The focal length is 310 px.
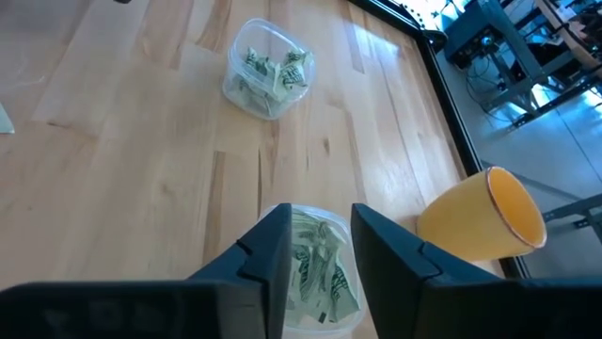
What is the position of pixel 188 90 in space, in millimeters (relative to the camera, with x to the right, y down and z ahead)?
(-107, -74, 294)

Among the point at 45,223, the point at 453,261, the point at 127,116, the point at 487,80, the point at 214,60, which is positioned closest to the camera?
the point at 453,261

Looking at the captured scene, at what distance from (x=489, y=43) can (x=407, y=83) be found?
3299 mm

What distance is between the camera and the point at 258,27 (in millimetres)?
308

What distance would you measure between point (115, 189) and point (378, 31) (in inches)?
21.36

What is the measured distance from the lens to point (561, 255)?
2.425m

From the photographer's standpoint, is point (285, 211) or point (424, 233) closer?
point (285, 211)

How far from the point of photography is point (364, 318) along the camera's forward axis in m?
0.271

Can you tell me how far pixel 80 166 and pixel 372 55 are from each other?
1.520 feet

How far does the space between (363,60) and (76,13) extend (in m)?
0.383

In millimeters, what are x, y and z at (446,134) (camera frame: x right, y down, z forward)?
(250, -58, 522)

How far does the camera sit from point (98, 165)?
22.2 centimetres

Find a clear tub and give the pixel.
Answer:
[324, 311]

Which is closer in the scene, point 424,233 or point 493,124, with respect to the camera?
point 424,233

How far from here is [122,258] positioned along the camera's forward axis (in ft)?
0.663

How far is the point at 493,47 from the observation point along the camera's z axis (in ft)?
10.355

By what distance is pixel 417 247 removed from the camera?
0.075m

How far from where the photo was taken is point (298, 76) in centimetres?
29.8
